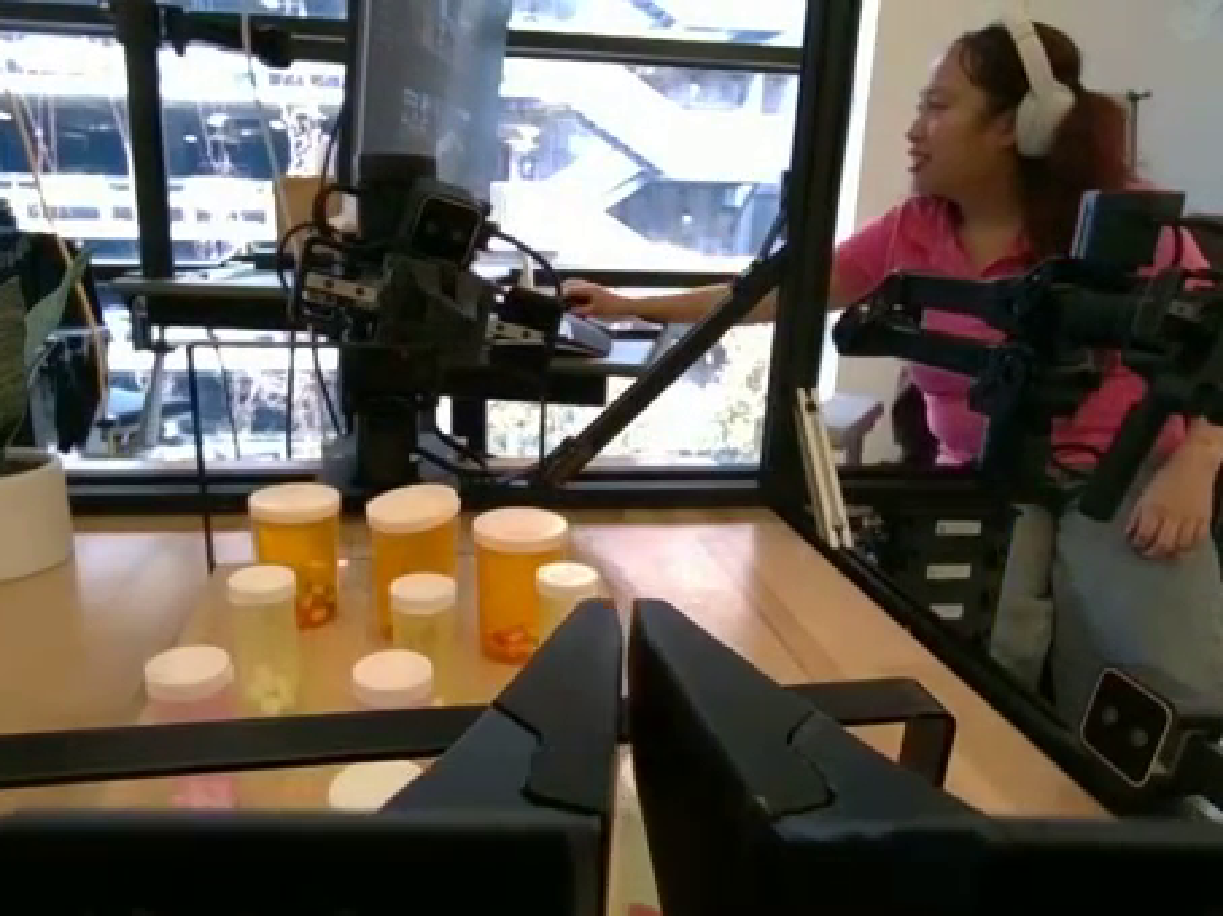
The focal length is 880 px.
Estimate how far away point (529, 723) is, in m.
0.071
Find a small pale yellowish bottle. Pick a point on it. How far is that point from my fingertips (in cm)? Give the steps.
Where the fingertips would meet: at (627, 645), depth ≈ 11.0 cm
Small pale yellowish bottle: at (265, 583), depth ≈ 35.7 cm
Forward = object depth - fingertip depth = 35.7 - 11.0 = 24.7 cm
Right of the fingertips ≈ -12.5 cm
Down from the fingertips ≈ 1.8 cm
Straight-line distance = √(forward² + right² + down²) = √(24.7² + (-12.5)² + 1.8²) = 27.7 cm
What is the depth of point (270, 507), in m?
0.432
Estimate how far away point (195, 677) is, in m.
0.280
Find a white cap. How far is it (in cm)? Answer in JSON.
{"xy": [189, 674], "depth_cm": 28.0}
